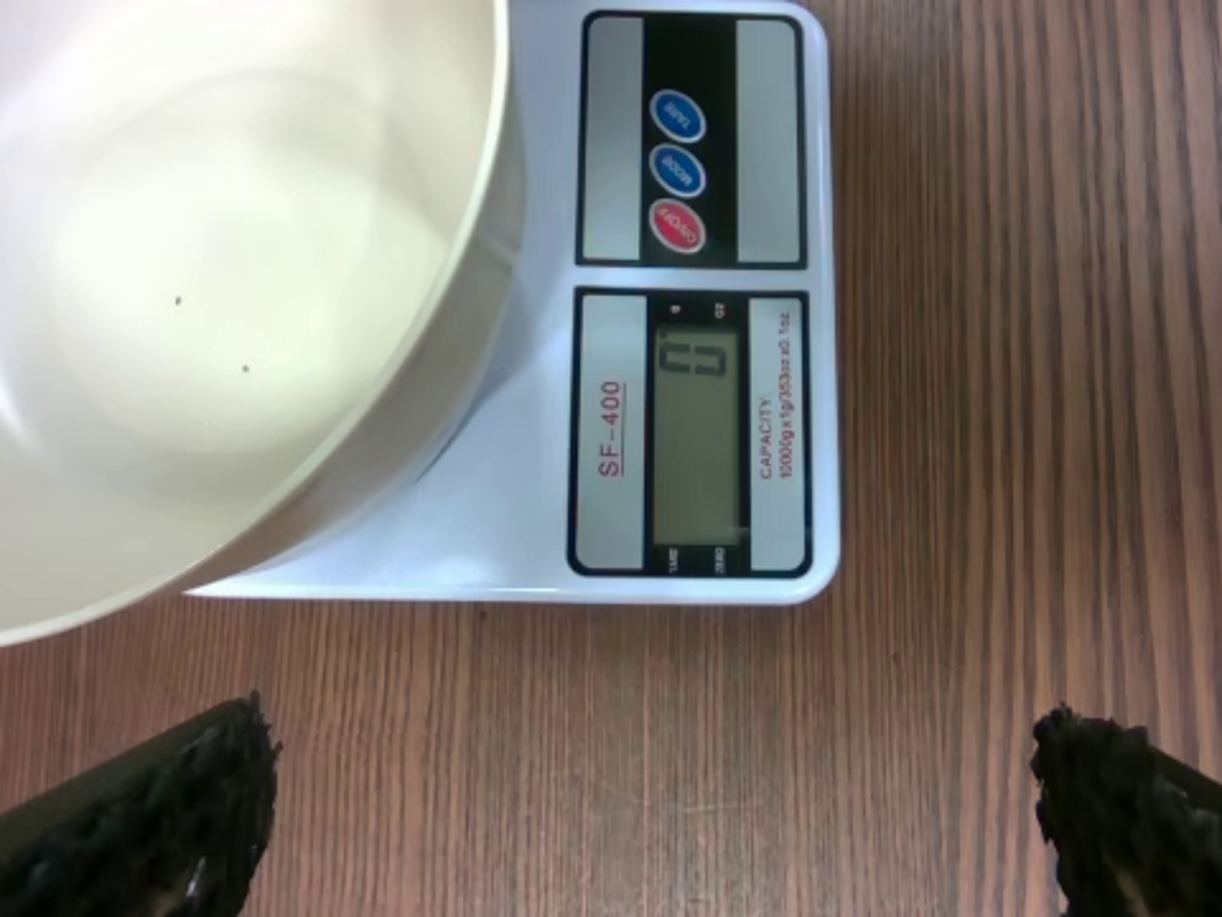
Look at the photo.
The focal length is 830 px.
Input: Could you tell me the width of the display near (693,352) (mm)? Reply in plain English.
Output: To fit around the display near (693,352), the fingers should spread 19 mm.
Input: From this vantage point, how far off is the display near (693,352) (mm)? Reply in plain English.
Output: Along the camera's viewing axis, the display near (693,352) is 195 mm out.
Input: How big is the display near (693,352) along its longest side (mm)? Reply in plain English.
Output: The object referred to as the display near (693,352) is roughly 51 mm long.
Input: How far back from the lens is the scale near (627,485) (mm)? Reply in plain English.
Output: Looking through the camera, the scale near (627,485) is about 191 mm away.
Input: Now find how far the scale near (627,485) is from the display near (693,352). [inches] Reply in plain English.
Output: The direct distance between the display near (693,352) and the scale near (627,485) works out to 1.4 in.
